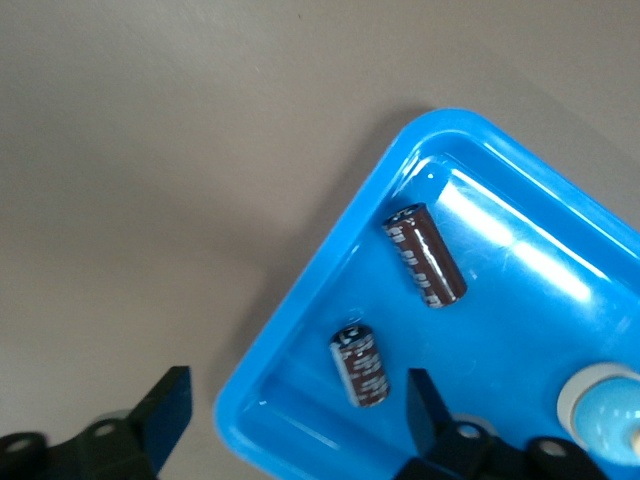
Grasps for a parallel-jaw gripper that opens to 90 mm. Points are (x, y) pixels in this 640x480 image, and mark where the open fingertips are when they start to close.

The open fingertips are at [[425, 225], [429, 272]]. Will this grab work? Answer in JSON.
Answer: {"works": false, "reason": "too_narrow"}

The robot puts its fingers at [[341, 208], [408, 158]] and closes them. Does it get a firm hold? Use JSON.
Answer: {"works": false, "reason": "misses"}

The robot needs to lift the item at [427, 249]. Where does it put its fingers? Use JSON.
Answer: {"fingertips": [[386, 269], [455, 232]]}

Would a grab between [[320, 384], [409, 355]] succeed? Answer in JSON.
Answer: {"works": true}

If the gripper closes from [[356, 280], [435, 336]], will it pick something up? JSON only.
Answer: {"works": false, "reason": "misses"}

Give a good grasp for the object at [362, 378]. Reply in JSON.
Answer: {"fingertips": [[325, 368], [395, 346]]}

